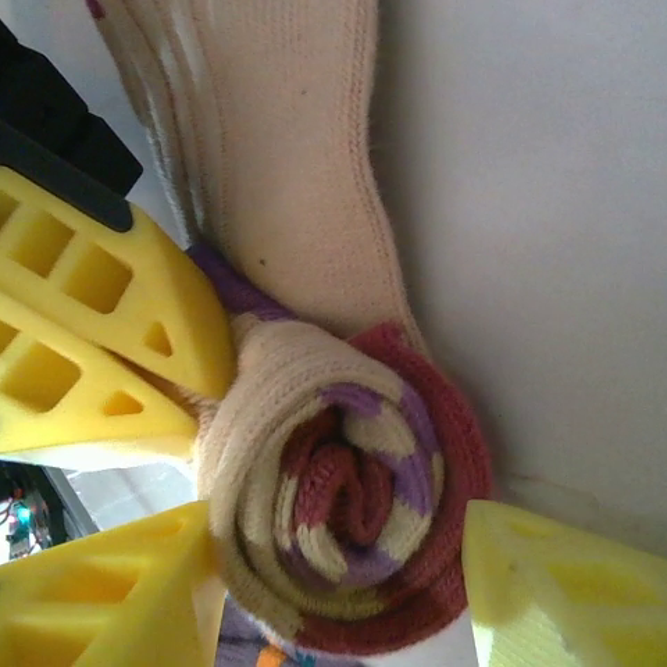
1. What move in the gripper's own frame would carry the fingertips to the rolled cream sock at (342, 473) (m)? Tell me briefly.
Go 0.001 m to the left, 0.010 m up and 0.002 m forward.
